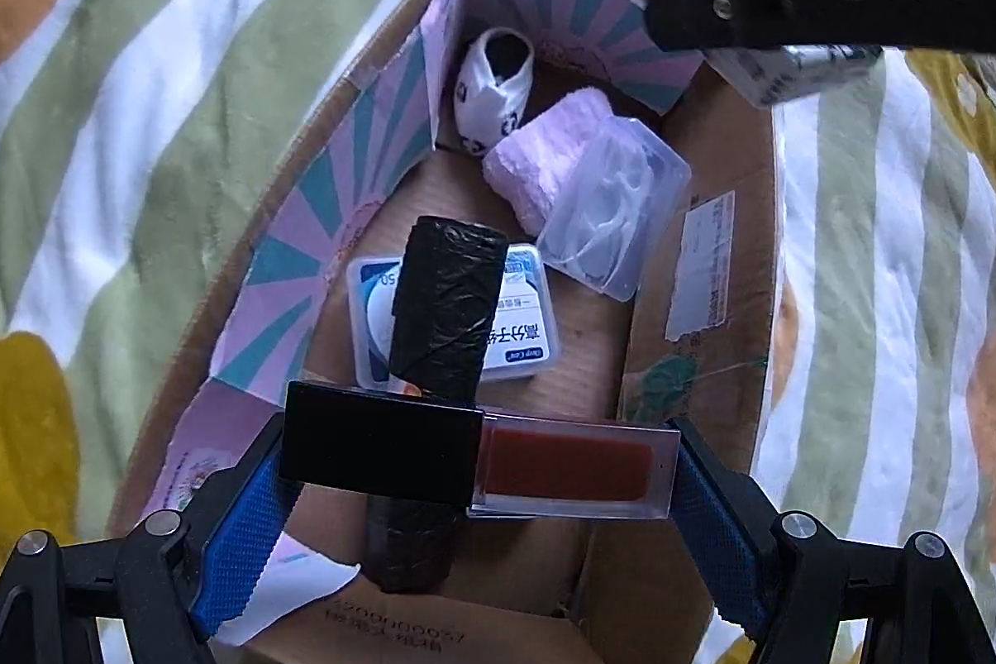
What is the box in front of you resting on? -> A striped, patterned fabric
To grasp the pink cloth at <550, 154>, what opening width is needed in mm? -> 37
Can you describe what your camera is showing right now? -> My gripper is holding a lip gloss tube with a black cap over an open cardboard box that has several small items inside.
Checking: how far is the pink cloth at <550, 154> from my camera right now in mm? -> 262
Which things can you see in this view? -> Lip gloss tube, black roll, pink cloth, clear plastic containers, rolled white item with black markings, cardboard box
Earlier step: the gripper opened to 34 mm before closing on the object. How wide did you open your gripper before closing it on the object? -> I opened it to 34 mm.
